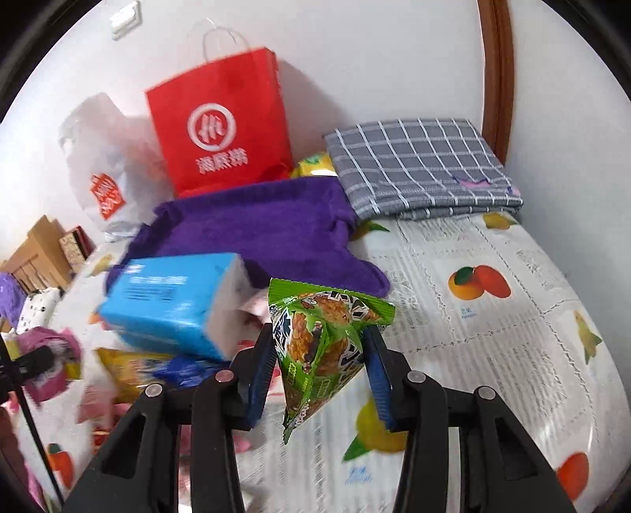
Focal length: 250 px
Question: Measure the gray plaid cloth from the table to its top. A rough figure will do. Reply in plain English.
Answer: Its top is 10 centimeters up.

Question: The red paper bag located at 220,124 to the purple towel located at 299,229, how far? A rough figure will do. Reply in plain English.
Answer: They're about 22 centimeters apart.

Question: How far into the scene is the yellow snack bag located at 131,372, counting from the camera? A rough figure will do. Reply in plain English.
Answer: Roughly 13 centimeters.

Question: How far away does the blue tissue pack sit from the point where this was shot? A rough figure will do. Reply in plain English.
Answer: Maybe 17 centimeters.

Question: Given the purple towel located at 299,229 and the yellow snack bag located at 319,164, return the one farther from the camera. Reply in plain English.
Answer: That's the yellow snack bag.

